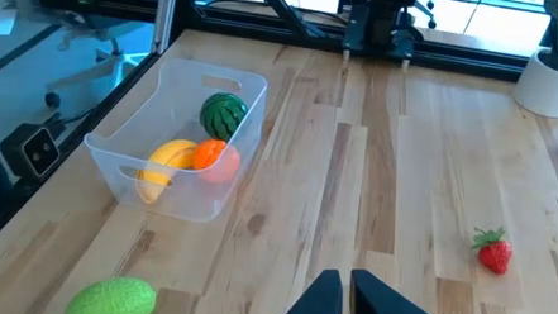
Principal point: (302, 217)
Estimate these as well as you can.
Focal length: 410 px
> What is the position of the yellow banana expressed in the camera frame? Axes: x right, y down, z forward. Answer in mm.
(-141, -68, 438)
